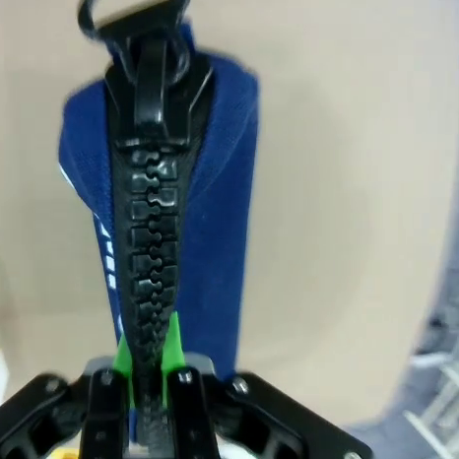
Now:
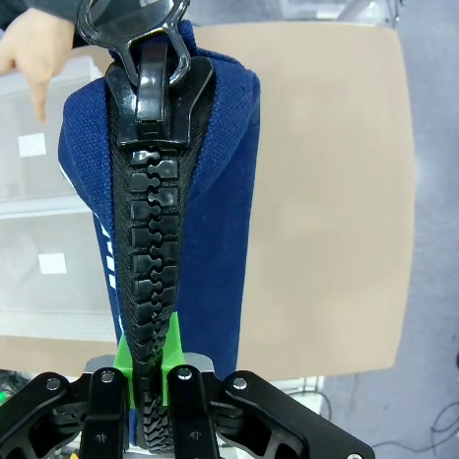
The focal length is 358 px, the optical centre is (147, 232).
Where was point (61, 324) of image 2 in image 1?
out of view
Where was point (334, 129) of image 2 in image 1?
[360, 89]
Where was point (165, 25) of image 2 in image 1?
moved
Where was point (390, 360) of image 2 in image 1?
[378, 409]
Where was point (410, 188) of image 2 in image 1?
[449, 195]
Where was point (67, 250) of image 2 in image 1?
out of view
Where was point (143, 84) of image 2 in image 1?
moved
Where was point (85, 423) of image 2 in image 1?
on the gripper
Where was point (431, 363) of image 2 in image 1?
hidden
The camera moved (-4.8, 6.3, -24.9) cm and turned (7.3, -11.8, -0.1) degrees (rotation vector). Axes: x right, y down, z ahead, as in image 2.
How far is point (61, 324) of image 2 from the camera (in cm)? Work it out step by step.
In image 1: out of view, so can't triangulate
Depth by eye ≈ 59.5 cm
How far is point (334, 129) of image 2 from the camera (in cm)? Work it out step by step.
In image 1: (360, 89)
Lens distortion: too large to triangulate
Depth by eye ≈ 47.2 cm
